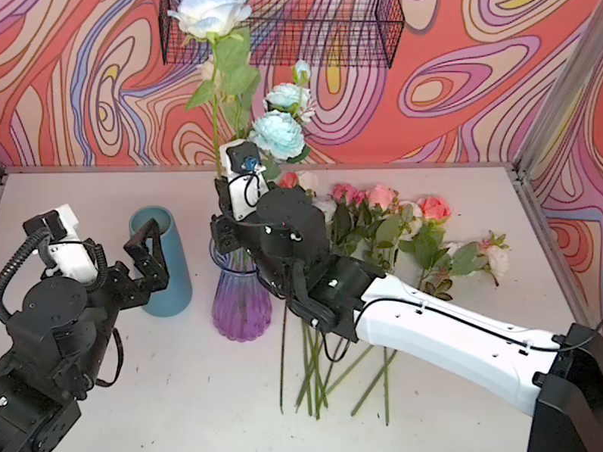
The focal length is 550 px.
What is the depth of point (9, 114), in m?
1.159
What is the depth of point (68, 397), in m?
0.517
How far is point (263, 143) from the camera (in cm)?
75.7
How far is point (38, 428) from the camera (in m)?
0.489
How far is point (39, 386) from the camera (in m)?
0.539
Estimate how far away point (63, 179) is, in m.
1.257
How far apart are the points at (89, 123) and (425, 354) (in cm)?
87.9
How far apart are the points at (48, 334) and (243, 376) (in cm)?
50.9
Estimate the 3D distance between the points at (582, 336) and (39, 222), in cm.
51.2
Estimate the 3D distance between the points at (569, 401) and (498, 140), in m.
0.935
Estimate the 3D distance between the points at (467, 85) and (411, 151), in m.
0.194
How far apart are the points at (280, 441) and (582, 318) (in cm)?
64.3
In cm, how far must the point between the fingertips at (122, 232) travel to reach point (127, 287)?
10.7
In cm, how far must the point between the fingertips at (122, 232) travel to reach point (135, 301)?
10.9
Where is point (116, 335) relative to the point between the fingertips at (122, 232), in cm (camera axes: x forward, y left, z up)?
-4.7, -0.3, -11.9
